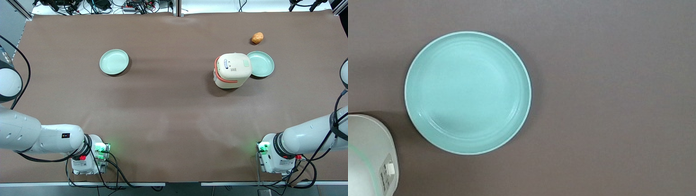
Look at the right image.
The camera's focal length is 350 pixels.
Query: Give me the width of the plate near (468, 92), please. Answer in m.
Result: roughly 0.201 m
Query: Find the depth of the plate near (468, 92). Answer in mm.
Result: roughly 568 mm
